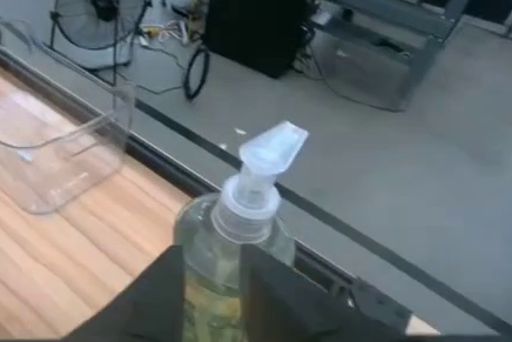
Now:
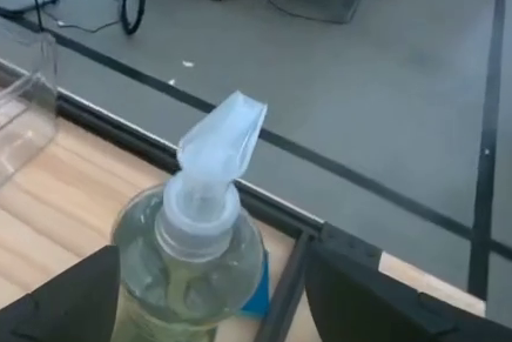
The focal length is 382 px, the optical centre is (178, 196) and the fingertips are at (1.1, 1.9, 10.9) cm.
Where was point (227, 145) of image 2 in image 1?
[276, 153]
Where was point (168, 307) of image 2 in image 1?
[219, 279]
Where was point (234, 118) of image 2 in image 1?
[282, 136]
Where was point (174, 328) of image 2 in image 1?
[214, 308]
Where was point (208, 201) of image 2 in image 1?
[256, 194]
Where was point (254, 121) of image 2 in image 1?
[297, 141]
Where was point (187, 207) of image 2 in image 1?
[240, 197]
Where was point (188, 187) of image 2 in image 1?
[242, 182]
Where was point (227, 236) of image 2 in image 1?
[268, 225]
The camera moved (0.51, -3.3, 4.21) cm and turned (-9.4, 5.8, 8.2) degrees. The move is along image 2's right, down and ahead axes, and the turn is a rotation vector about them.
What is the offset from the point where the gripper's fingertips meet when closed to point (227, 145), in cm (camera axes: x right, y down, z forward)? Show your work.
In image 1: (276, 153)
Lens distortion: small
Without the rotation = (276, 153) rotated by (9.4, -5.8, -8.2) degrees = (227, 78)
Parallax in y = 78 - 145 = -67 px
Pixels from centre = 78 - 196 = -118 px
Depth = (focal length * move down - pixels from centre * move ahead) / parallax = (382 * (-3.3) - (-118) * 4.21) / (-67) = (-1260.6 - (-496.78)) / (-67) = -763.82 / (-67) = 11.4 cm
Right of the camera = (x - centre x) * depth / focal length = (227 - 178) * 11.4 / 382 = 1.5 cm
Down from the camera = (y - centre y) * depth / focal length = (145 - 196) * 11.4 / 382 = -1.5 cm
Offset = (right, down, depth) - fingertips = (1.5, -1.5, 11.4) - (1.1, 1.9, 10.9) = (0.4, -3.4, 0.5) cm
Would the fingertips close on that exact spot? no
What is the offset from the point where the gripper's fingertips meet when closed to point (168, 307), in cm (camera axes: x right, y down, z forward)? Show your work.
In image 1: (219, 279)
Lens distortion: small
Without the rotation = (219, 279) rotated by (9.4, -5.8, -8.2) degrees = (186, 211)
Parallax in y = 211 - 307 = -96 px
Pixels from centre = 211 - 196 = 15 px
Depth = (focal length * move down - pixels from centre * move ahead) / parallax = (382 * (-3.3) - 15 * 4.21) / (-96) = (-1260.6 - 63.15) / (-96) = -1323.75 / (-96) = 13.8 cm
Right of the camera = (x - centre x) * depth / focal length = (168 - 178) * 13.8 / 382 = -0.4 cm
Down from the camera = (y - centre y) * depth / focal length = (307 - 196) * 13.8 / 382 = 4.0 cm
Offset = (right, down, depth) - fingertips = (-0.4, 4.0, 13.8) - (1.1, 1.9, 10.9) = (-1.5, 2.1, 2.9) cm
Would the fingertips close on that exact spot? no
